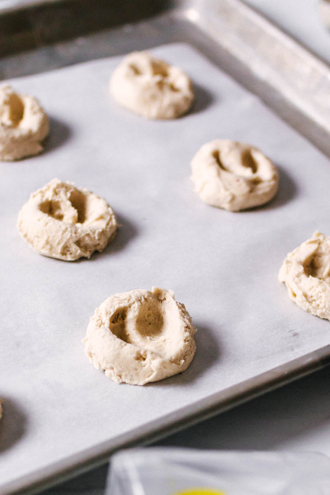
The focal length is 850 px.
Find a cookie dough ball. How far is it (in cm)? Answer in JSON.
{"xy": [140, 336], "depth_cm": 38.9}
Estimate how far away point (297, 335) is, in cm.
39.9
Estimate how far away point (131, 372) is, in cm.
37.1
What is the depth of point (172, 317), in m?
0.39
